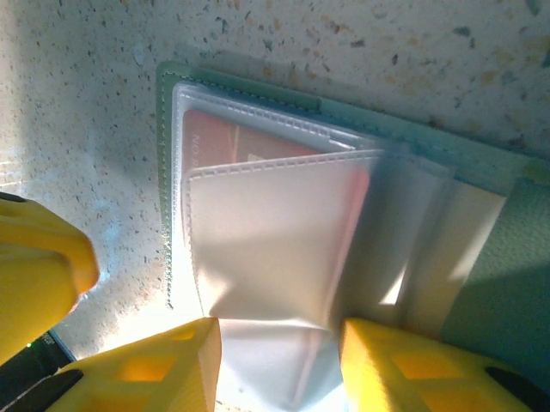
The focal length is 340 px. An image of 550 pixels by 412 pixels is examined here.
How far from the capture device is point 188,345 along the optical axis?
7.3cm

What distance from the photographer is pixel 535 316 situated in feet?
0.21

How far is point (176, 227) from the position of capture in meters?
0.14

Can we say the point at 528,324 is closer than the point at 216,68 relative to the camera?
Yes

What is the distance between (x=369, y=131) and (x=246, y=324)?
0.07m

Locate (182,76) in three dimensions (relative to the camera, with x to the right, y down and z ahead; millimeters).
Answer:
(-31, -45, 113)

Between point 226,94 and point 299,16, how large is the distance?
0.03 meters

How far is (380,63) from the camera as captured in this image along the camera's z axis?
7.1 cm

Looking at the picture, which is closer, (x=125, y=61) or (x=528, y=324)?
(x=528, y=324)

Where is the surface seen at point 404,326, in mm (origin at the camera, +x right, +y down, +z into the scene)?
(32, 29, 84)

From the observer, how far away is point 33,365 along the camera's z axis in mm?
342

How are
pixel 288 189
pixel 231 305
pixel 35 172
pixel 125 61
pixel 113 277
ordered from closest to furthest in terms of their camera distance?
1. pixel 288 189
2. pixel 231 305
3. pixel 125 61
4. pixel 113 277
5. pixel 35 172

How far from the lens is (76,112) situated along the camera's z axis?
0.17 metres

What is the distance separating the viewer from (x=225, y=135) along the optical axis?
96 millimetres

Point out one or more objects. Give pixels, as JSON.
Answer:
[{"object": "bowed clear sleeve", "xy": [275, 249]}]

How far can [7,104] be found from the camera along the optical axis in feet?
0.78

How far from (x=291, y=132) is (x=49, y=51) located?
0.533 ft

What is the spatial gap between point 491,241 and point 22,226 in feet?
0.40
